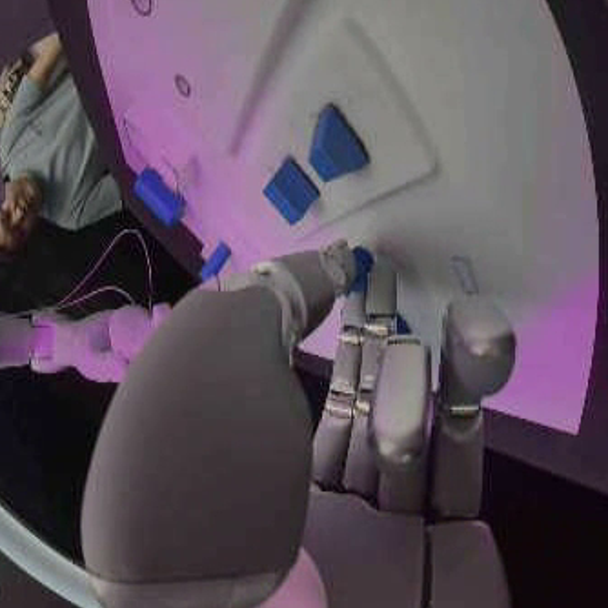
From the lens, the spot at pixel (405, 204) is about 0.105 meters away.
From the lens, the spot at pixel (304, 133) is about 0.102 meters away.
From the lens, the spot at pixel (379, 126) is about 0.081 meters away.
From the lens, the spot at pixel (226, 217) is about 0.236 meters away.
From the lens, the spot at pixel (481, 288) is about 0.104 meters away.
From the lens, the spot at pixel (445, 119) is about 0.069 meters away.
